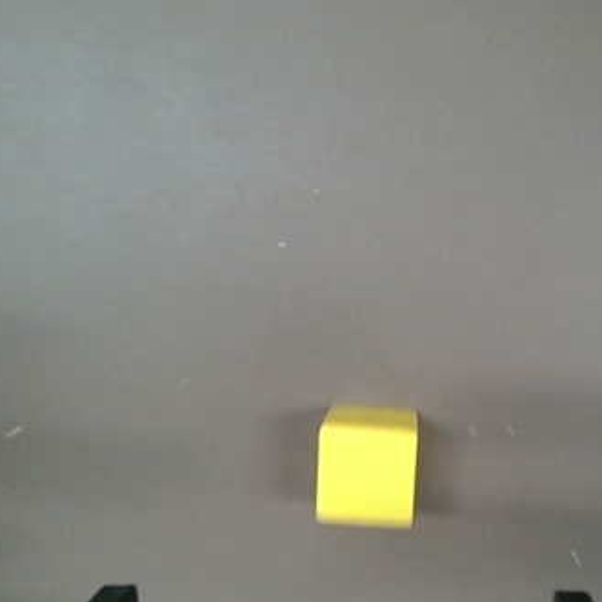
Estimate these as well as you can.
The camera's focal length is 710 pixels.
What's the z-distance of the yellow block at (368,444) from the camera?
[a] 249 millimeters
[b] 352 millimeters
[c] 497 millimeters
b

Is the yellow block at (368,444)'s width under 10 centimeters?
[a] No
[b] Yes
b

